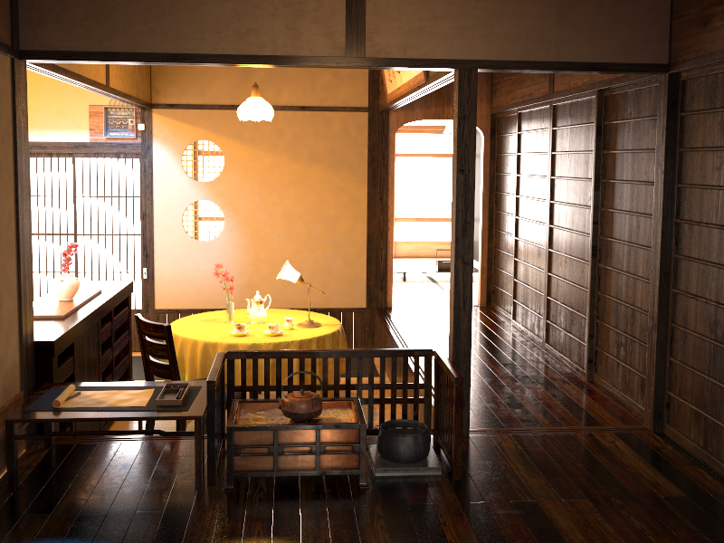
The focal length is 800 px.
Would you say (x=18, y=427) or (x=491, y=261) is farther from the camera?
(x=491, y=261)

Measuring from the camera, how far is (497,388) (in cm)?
541

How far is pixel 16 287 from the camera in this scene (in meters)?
4.07

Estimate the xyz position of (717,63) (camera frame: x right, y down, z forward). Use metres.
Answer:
(1.75, -1.02, 3.90)

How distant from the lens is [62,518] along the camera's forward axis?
3.43 m

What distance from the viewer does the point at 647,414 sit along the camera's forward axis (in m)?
4.64

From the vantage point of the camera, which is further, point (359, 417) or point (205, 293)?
point (205, 293)

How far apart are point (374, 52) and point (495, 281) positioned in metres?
4.52

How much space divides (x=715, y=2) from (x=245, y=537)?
327 centimetres

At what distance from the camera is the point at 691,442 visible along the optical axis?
13.9 ft

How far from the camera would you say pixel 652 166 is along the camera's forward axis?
15.3 feet

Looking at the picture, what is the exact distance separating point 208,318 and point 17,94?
2763 millimetres

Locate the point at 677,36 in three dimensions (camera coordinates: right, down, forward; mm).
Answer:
(1679, -1250, 4216)

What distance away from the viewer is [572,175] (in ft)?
19.3

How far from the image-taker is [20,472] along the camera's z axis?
12.8ft

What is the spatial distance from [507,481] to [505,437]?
2.05 feet

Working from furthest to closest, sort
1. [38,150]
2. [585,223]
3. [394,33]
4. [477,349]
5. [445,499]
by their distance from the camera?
[38,150] > [477,349] > [585,223] > [394,33] > [445,499]

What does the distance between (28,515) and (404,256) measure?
9.44m

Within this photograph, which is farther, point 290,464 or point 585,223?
point 585,223

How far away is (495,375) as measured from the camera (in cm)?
575

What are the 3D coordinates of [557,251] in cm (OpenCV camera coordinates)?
(151, -16, 621)

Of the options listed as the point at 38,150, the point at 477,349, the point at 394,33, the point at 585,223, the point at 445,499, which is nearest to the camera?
the point at 445,499

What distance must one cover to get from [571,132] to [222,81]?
11.9 feet
